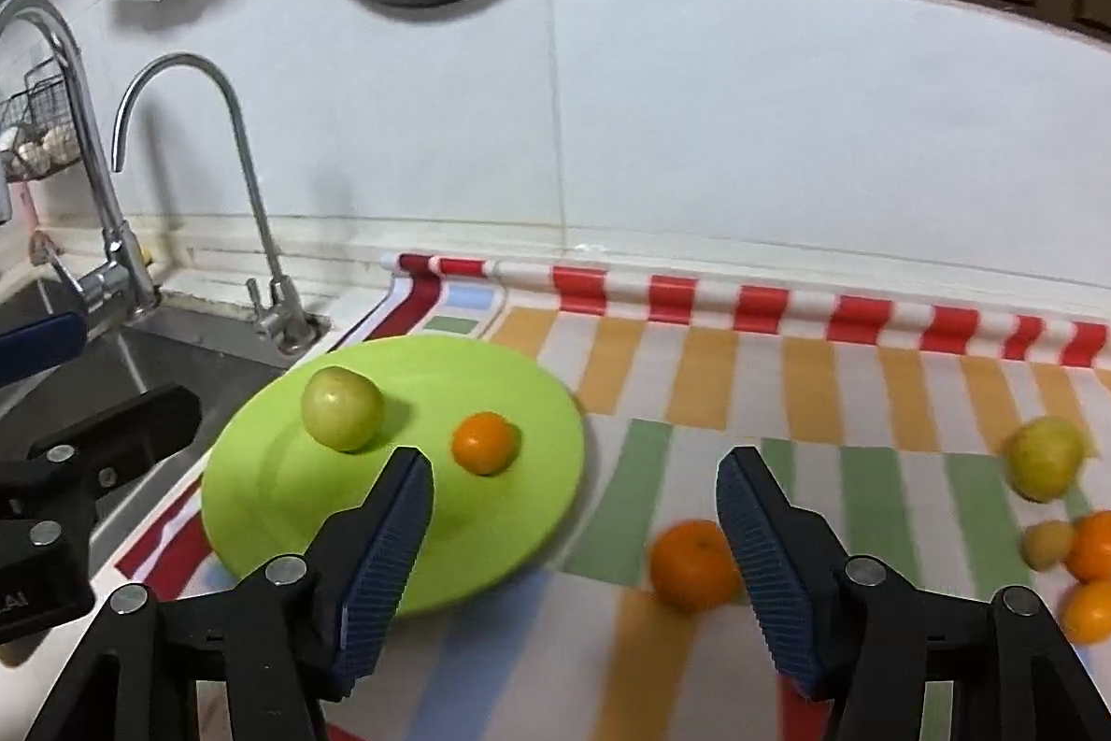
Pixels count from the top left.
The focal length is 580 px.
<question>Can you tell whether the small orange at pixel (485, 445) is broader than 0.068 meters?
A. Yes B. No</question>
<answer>B.</answer>
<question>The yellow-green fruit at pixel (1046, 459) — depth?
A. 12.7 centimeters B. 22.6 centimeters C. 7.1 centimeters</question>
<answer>B.</answer>
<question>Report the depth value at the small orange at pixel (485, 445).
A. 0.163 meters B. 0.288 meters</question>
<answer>B.</answer>
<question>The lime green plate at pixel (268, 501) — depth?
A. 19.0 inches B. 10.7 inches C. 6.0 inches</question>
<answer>B.</answer>
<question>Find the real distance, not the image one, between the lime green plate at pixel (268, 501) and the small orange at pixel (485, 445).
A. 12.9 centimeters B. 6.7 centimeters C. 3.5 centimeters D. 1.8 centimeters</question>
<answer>A.</answer>
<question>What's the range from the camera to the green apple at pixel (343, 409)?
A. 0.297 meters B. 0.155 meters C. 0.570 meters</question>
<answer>A.</answer>
